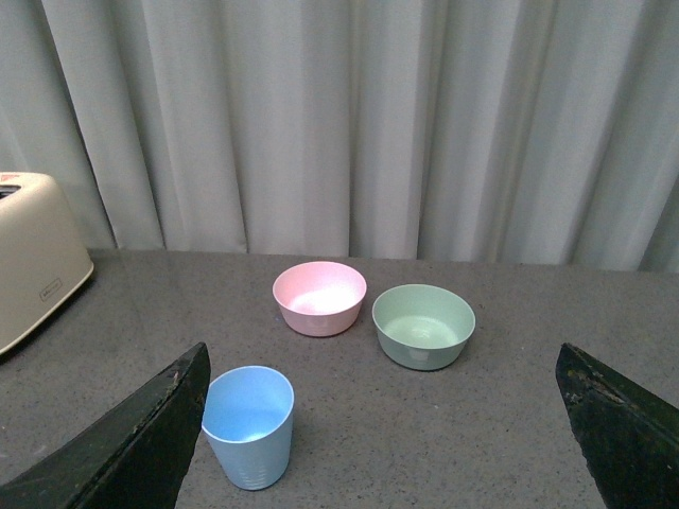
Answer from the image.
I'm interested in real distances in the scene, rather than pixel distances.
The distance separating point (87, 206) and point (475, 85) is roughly 0.623 m.
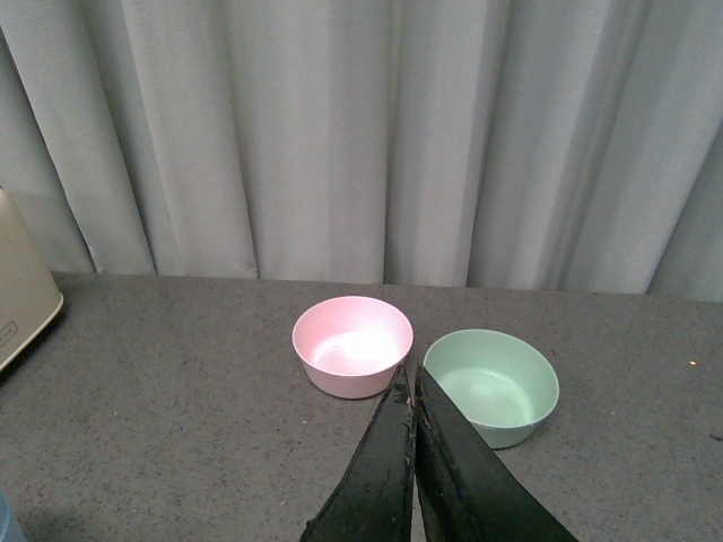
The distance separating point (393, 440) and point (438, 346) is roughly 0.370 m.
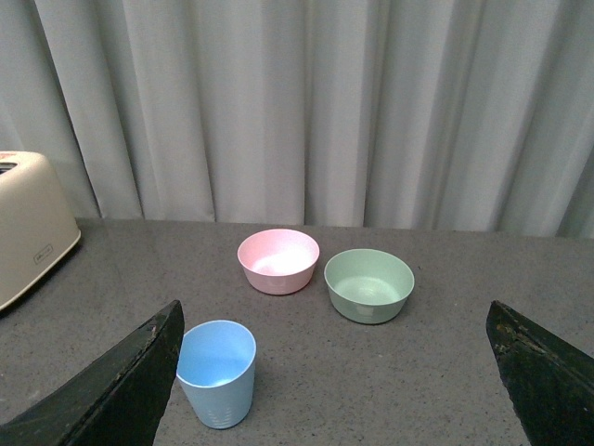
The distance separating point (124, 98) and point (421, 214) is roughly 0.567 m.
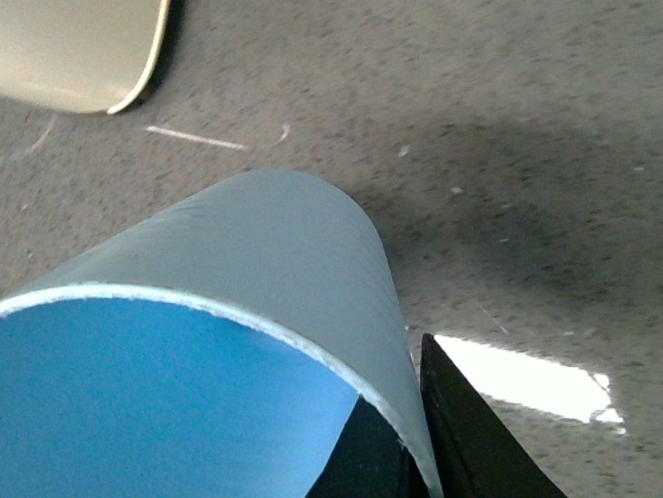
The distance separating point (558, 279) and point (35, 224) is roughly 0.369 m.
